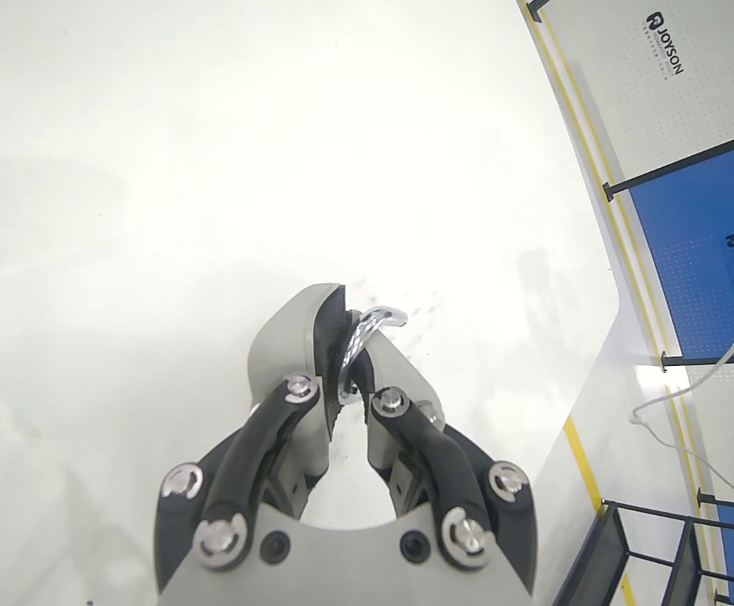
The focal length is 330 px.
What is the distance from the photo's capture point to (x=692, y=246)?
2.395 m

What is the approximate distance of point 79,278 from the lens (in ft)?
0.396

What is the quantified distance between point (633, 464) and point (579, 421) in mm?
906

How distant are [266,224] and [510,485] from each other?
154mm

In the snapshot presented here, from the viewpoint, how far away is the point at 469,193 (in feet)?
0.945

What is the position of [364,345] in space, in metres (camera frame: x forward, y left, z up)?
(0.111, 0.001, -0.014)

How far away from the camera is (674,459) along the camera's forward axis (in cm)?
285.1

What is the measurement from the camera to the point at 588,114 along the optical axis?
2515mm

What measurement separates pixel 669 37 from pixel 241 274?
3155 mm

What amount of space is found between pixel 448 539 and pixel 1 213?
0.175m

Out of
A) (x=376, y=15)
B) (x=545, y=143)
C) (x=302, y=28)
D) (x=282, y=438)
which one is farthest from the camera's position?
(x=545, y=143)

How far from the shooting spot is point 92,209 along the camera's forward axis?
0.127 meters

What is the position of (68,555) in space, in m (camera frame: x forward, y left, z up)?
(0.104, 0.110, -0.092)

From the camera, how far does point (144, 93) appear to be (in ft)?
0.475

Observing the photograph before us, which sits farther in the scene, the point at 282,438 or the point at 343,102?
the point at 343,102

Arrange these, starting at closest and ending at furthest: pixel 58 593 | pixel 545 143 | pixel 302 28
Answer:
pixel 58 593
pixel 302 28
pixel 545 143

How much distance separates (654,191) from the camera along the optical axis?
8.036 ft

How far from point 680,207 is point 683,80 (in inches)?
33.10

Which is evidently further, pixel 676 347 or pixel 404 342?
pixel 676 347

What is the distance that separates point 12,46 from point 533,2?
3.354m

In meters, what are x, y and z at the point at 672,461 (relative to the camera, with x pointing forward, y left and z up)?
(2.803, -2.734, -1.407)

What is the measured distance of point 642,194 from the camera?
8.264 ft

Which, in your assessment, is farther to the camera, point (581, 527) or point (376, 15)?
point (581, 527)
